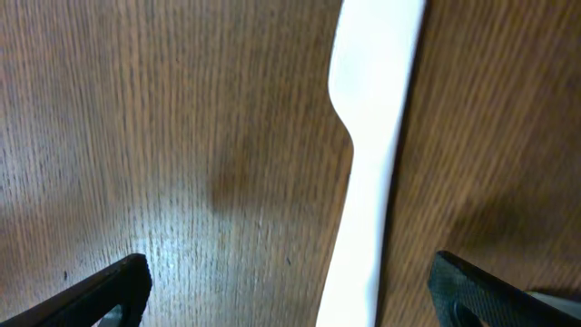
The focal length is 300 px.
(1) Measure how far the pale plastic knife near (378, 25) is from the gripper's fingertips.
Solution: 7.8 cm
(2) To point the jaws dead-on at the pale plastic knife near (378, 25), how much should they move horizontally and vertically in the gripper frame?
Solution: right 2.5 cm, then up 7.1 cm
